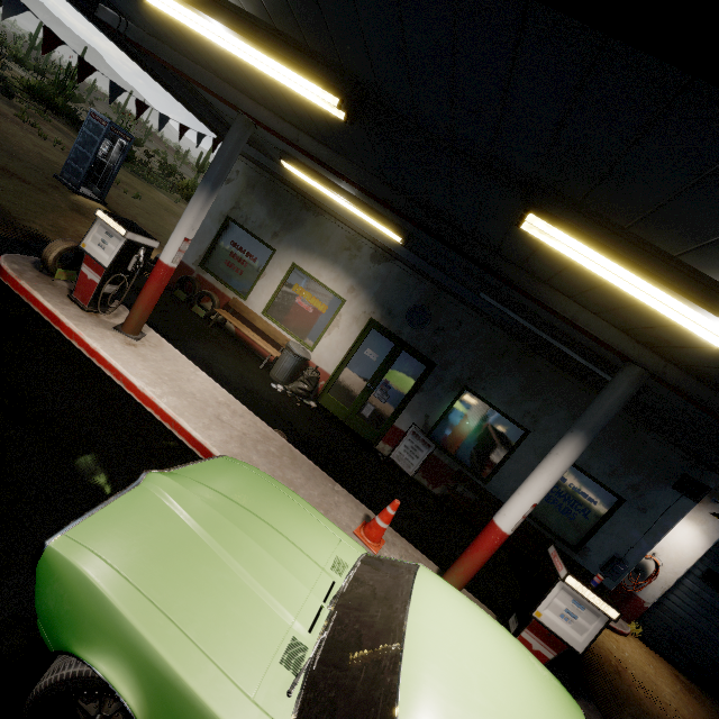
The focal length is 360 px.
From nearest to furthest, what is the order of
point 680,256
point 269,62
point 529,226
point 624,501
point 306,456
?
point 680,256 < point 529,226 < point 269,62 < point 306,456 < point 624,501

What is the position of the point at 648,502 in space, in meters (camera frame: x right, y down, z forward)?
(6.02, 2.98, 7.48)

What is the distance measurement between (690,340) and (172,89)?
942cm

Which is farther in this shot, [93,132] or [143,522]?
[93,132]

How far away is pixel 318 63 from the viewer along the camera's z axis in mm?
2807

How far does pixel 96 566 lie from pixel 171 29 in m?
5.97

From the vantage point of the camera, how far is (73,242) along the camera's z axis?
6023 millimetres

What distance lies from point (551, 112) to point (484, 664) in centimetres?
333

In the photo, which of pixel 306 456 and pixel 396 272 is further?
pixel 396 272

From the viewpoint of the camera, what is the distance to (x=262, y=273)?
369 inches

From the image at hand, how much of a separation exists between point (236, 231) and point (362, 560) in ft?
29.0

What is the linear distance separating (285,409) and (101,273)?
401 centimetres

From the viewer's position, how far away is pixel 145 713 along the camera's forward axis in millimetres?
1769

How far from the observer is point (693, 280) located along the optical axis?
89.6 inches

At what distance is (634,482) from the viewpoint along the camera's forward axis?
753 centimetres

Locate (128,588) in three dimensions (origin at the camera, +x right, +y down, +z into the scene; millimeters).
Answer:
(-1299, 1287, 2023)

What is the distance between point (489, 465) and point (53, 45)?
10808mm

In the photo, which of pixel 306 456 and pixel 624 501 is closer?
pixel 306 456

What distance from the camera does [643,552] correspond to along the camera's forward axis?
24.7ft

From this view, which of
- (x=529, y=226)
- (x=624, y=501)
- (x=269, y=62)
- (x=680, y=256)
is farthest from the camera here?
(x=624, y=501)

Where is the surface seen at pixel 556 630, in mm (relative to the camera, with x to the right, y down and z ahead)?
(2290, 3151, 4176)

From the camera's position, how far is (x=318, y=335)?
914 centimetres

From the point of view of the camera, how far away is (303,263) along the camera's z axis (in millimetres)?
9102
